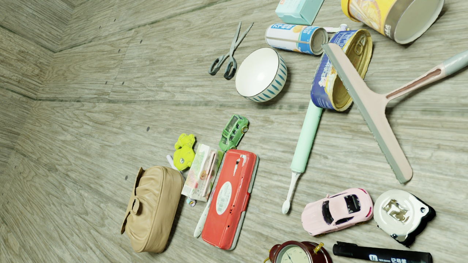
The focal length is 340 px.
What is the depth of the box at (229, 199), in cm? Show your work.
Opposite edges: (245, 150), (217, 247)
Actual span parallel to the image plane ≈ 20.7 cm
Apparent span = √((245 − 217)² + (247 − 150)²) = 101 px
Depth = focal length × actual span / apparent span = 340 × 20.7 / 101 = 69.7 cm
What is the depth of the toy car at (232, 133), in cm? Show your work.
Opposite edges: (244, 116), (222, 150)
Actual span parallel to the image plane ≈ 9.0 cm
Apparent span = √((244 − 222)² + (150 − 116)²) = 40 px
Depth = focal length × actual span / apparent span = 340 × 9.0 / 40 = 76.5 cm
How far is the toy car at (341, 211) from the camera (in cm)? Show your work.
Opposite edges: (301, 221), (372, 201)
Actual span parallel to the image plane ≈ 11.6 cm
Apparent span = √((372 − 301)² + (221 − 201)²) = 74 px
Depth = focal length × actual span / apparent span = 340 × 11.6 / 74 = 53.3 cm
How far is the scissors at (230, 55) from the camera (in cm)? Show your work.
Opposite edges: (251, 23), (231, 78)
Actual span parallel to the image plane ≈ 15.4 cm
Apparent span = √((251 − 231)² + (78 − 23)²) = 59 px
Depth = focal length × actual span / apparent span = 340 × 15.4 / 59 = 88.7 cm
